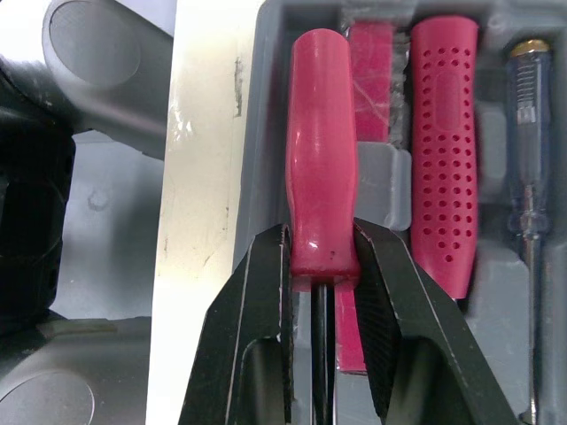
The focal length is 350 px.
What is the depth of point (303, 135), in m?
0.093
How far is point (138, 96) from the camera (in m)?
0.242
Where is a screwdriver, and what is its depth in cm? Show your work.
Pixel: (322, 161)
Endpoints: (292, 227), (352, 226)
Size in the image = sqrt((352 - 292)^2 + (227 - 226)^2) = 60 px
Physical size ≈ 1.5 cm
Distance = focal length * physical size / size in the image = 350 * 1.5 / 60 = 8.8 cm
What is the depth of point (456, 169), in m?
0.117
